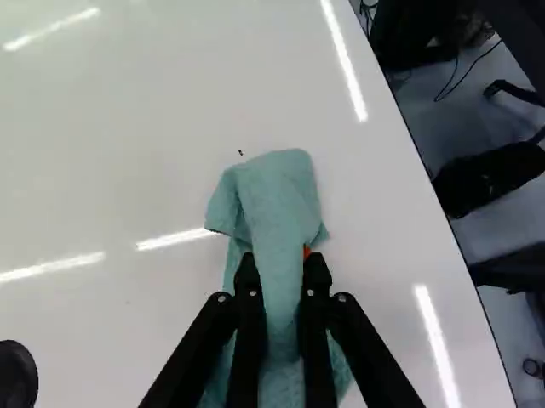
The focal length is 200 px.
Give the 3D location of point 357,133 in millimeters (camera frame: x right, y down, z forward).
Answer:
(86, -88, 228)

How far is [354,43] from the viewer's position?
25.2 cm

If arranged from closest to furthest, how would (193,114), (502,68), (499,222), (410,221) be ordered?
(410,221), (193,114), (499,222), (502,68)

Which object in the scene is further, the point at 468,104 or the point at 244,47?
the point at 468,104

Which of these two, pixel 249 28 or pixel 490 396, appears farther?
pixel 249 28

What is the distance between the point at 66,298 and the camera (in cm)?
20.2

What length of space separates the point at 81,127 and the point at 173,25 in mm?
178

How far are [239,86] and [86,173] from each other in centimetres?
20.4

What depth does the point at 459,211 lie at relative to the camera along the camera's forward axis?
2.864ft

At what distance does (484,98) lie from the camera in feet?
3.419

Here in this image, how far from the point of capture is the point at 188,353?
0.308 feet

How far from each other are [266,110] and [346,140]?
9.9 centimetres

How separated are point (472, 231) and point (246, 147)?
117.2cm

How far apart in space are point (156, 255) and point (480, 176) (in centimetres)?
103.1

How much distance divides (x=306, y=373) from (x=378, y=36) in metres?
1.437

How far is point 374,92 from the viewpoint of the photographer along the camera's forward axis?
0.238 m

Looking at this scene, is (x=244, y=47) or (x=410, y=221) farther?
(x=244, y=47)

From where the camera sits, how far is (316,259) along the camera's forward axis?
0.520ft

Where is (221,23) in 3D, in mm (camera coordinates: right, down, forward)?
(-77, -248, 263)

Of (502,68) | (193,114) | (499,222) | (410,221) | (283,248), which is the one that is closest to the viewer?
(283,248)

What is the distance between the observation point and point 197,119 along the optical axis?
237 millimetres

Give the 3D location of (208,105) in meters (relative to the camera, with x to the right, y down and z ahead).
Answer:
(-0.086, -0.126, 0.240)

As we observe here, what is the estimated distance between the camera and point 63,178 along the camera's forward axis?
23.0 centimetres
